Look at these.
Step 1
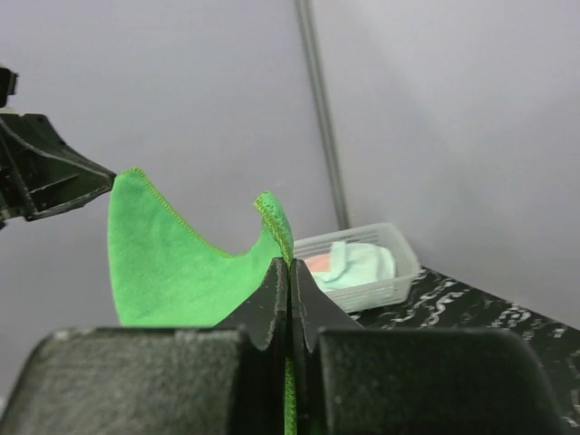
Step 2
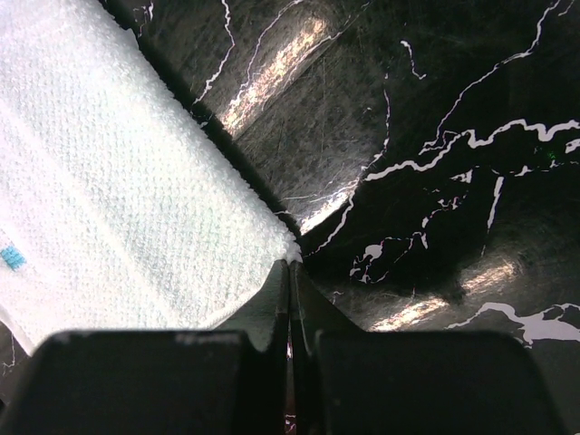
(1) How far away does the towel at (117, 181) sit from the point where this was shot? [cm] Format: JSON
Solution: {"estimate_cm": 16.9}
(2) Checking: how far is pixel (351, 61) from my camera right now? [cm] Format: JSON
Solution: {"estimate_cm": 11.6}
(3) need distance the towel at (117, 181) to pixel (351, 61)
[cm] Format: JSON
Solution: {"estimate_cm": 12.1}
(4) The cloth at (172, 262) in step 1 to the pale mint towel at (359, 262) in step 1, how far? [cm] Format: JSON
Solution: {"estimate_cm": 73.0}
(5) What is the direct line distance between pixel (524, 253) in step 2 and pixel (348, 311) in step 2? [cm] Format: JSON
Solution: {"estimate_cm": 6.9}
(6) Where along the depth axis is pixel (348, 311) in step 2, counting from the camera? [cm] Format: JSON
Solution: {"estimate_cm": 15.0}
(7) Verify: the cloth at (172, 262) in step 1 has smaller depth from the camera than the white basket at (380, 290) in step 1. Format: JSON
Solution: {"estimate": true}
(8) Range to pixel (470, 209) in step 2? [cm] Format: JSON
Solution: {"estimate_cm": 11.7}
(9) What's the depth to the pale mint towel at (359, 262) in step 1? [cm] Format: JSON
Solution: {"estimate_cm": 93.0}
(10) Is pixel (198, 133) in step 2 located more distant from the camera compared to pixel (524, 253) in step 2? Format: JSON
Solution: {"estimate": true}
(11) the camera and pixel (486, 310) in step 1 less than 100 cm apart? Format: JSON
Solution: {"estimate": true}
